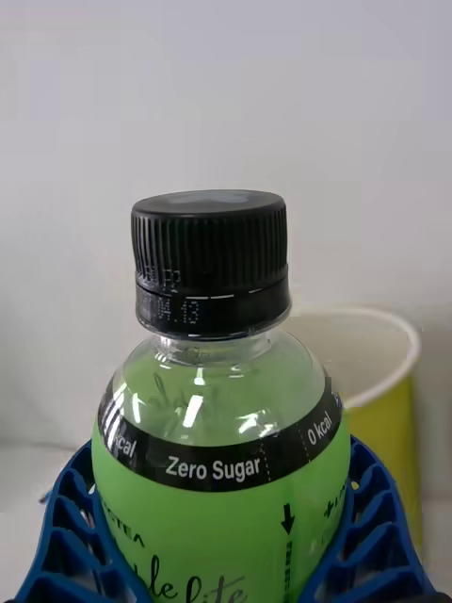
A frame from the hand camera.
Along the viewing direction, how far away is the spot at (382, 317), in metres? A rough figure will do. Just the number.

0.34

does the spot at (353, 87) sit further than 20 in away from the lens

no

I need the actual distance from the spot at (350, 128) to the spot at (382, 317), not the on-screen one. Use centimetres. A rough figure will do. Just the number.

17

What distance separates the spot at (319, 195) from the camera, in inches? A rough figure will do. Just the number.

13

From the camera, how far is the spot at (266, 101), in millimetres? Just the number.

329

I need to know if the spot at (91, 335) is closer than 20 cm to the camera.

no

